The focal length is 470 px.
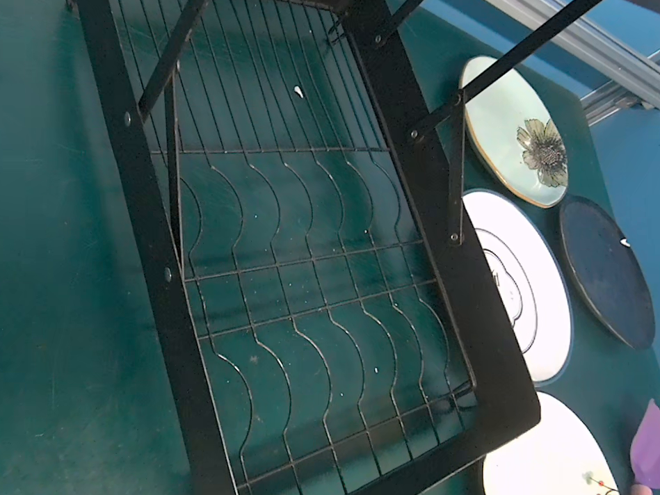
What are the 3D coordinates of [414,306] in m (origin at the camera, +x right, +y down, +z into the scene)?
(0.072, 0.054, 0.458)

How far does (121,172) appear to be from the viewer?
0.288 metres

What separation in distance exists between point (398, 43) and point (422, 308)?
0.228 metres

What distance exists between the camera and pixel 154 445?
0.856 ft

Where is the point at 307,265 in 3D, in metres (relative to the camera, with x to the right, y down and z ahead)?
(-0.022, 0.015, 0.389)

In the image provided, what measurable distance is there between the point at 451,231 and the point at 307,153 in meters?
0.139

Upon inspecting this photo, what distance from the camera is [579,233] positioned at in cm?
69.1

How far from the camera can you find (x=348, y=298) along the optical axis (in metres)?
0.407

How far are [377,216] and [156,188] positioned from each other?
256mm

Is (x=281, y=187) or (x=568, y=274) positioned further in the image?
(x=568, y=274)

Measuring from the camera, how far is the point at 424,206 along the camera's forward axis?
1.525ft

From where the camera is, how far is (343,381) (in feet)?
1.222

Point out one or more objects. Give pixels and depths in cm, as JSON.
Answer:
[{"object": "white plate", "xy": [518, 286], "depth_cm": 56.7}]

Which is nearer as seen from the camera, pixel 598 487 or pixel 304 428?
pixel 304 428

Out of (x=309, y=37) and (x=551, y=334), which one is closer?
(x=309, y=37)

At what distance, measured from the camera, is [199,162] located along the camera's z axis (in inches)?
13.86

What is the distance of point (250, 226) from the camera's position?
36.4 centimetres

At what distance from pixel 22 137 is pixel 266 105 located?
20.9 cm
